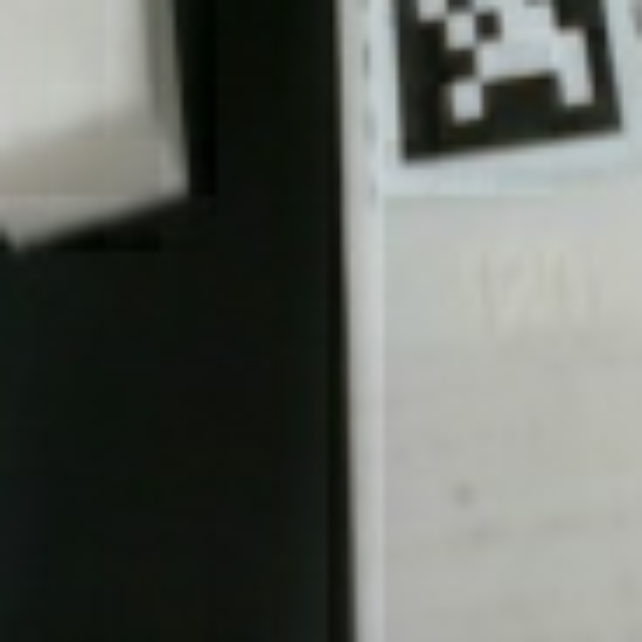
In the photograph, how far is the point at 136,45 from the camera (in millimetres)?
177

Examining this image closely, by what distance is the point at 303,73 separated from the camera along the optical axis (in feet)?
0.680

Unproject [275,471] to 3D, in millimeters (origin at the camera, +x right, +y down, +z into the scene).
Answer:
(-8, 15, 198)

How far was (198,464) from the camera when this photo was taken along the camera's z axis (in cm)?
20.0

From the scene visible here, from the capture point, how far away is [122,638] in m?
0.198

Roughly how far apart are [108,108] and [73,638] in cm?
5.4

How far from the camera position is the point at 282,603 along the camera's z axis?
19.6 cm

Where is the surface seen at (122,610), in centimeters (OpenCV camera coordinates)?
(-3.3, 2.8, 19.8)

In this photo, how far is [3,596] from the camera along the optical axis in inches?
7.88

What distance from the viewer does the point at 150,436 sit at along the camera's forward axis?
7.92 inches

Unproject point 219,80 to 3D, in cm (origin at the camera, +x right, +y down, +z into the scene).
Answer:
(-1.8, -2.5, 20.8)

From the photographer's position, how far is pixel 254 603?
0.644 feet

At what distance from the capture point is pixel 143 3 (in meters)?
0.182
